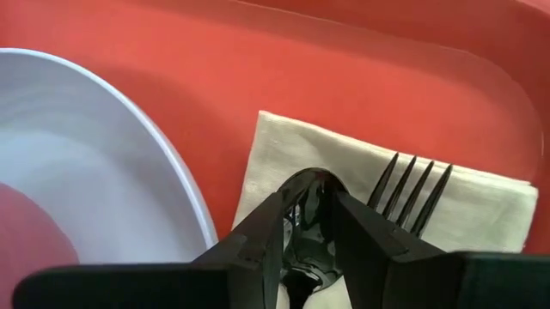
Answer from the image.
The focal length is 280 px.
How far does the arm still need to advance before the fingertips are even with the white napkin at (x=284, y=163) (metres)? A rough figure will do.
Approximately 0.02 m
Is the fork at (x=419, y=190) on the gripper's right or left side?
Right
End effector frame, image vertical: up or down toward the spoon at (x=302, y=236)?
Down
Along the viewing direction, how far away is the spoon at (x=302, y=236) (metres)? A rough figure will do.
Approximately 0.11 m
